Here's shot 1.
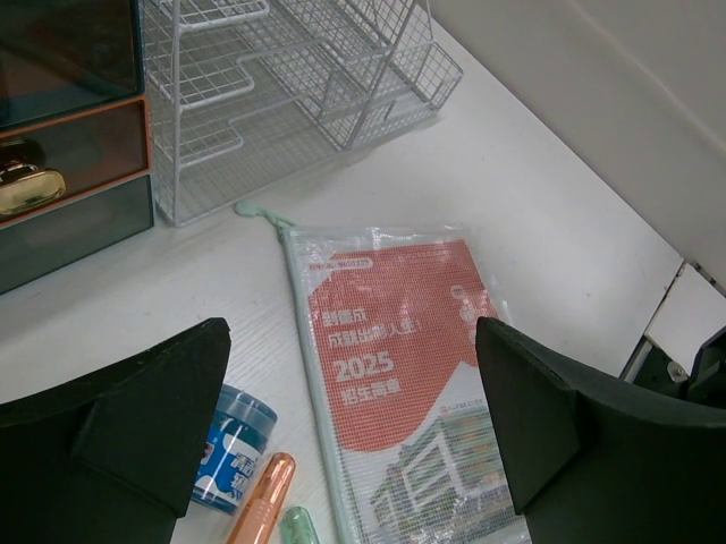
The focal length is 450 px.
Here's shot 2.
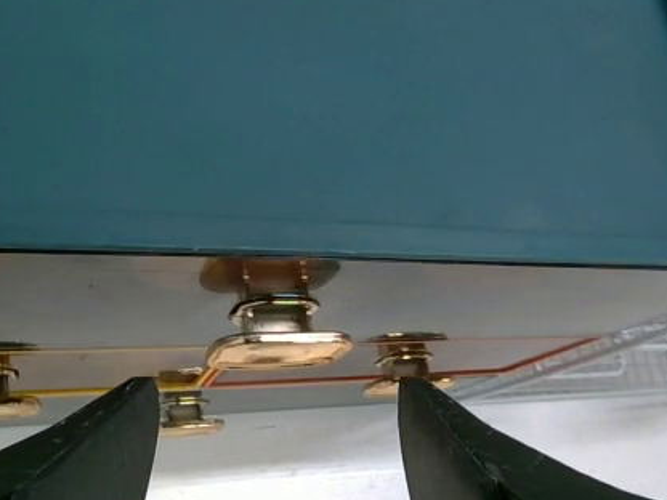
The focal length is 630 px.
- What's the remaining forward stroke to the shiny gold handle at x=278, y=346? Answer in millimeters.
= 17
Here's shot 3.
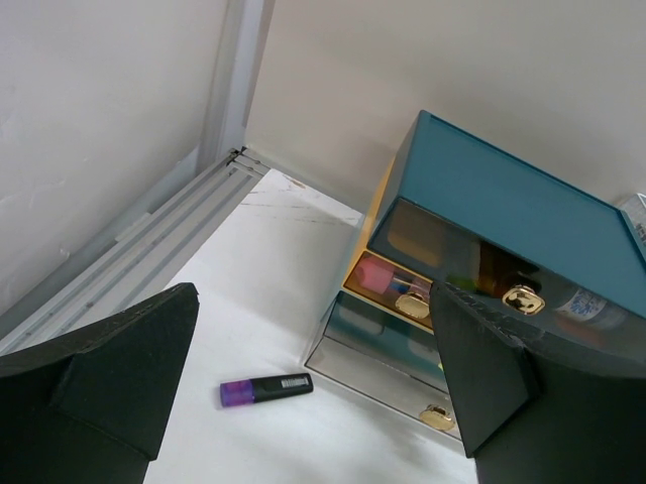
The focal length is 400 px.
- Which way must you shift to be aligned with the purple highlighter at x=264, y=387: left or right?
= left
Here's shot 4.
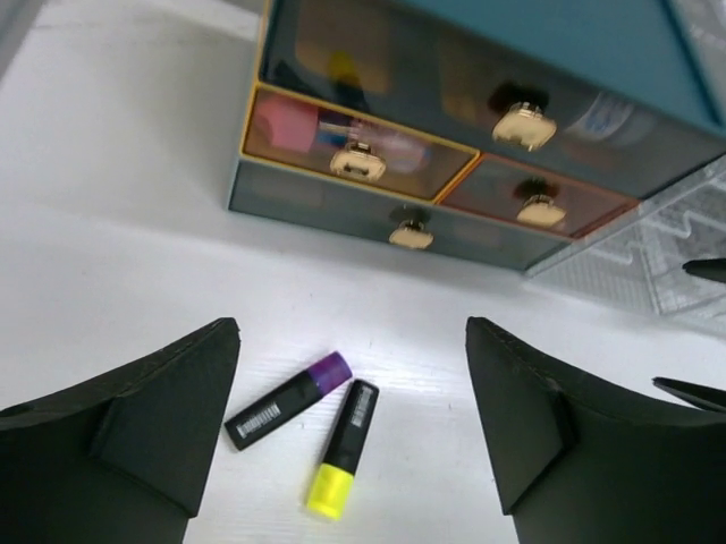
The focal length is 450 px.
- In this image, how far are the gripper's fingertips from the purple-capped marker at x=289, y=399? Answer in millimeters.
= 210
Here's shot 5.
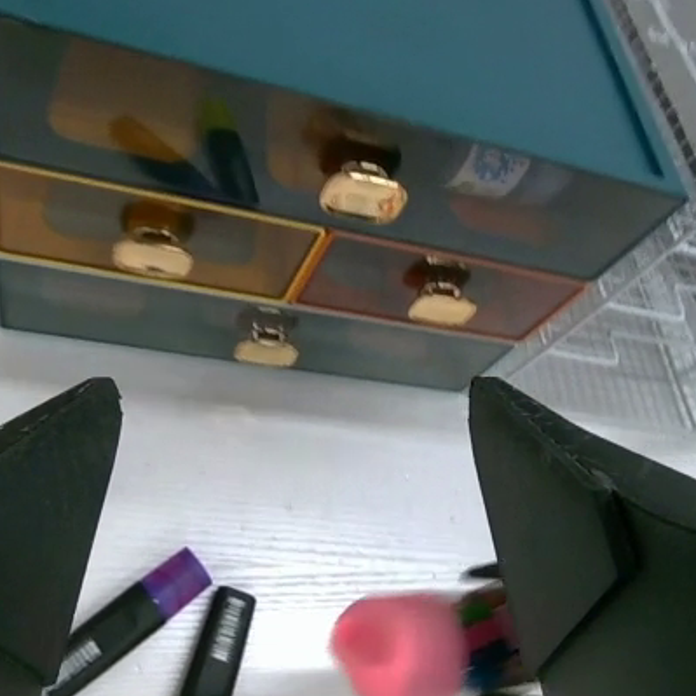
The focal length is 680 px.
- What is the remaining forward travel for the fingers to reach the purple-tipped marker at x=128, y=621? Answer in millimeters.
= 17
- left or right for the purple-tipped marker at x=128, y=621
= left
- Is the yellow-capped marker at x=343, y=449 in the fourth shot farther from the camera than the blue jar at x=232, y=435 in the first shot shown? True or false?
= True
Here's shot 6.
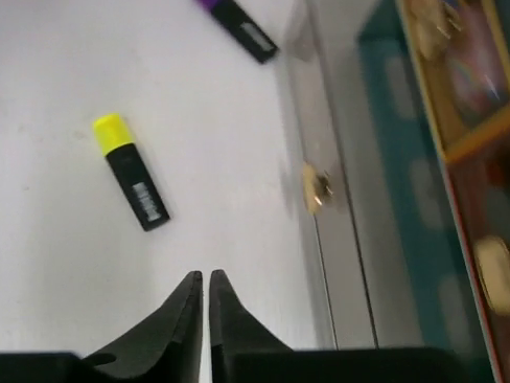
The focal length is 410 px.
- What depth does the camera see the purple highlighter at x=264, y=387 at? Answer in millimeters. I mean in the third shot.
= 431
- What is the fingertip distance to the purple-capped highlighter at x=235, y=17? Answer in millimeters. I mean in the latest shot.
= 318
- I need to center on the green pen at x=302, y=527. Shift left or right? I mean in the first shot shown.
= left
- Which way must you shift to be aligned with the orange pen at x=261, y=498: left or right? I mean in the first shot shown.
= left
